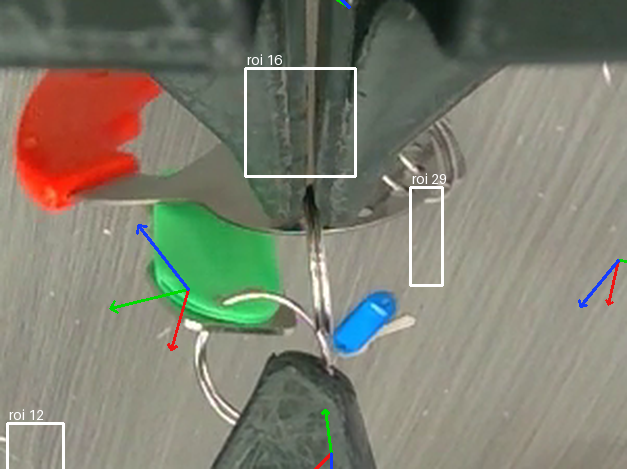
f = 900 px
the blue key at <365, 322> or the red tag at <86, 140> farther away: The blue key
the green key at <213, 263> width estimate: 0.022 m
